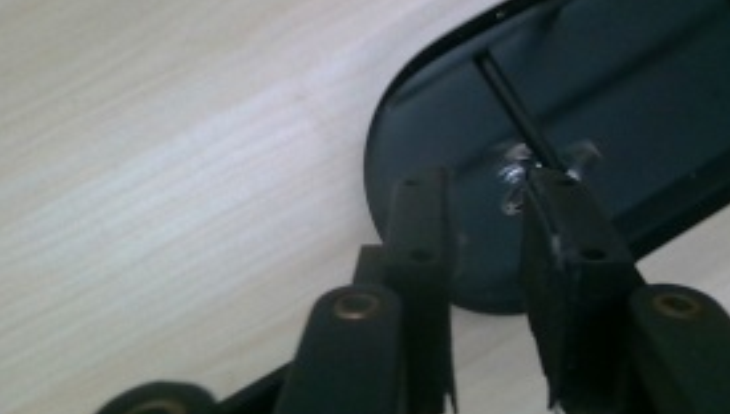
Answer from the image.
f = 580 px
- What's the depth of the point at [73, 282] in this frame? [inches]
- 12.8 inches
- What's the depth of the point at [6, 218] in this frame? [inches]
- 12.7 inches
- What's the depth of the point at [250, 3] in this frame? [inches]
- 12.4 inches
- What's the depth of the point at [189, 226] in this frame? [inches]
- 12.7 inches
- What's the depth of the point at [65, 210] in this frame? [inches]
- 12.7 inches
